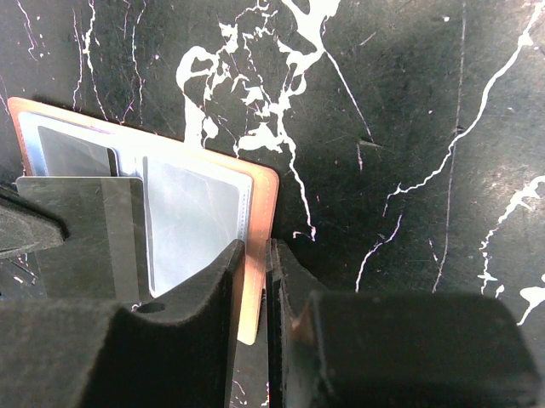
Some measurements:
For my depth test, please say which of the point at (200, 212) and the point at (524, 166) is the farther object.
point at (200, 212)

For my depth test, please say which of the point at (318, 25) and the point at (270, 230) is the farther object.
point at (270, 230)

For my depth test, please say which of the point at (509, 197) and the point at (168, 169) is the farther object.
point at (168, 169)

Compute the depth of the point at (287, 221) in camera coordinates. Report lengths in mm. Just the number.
144

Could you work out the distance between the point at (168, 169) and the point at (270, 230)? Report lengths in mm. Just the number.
55

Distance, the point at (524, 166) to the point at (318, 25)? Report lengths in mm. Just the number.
77

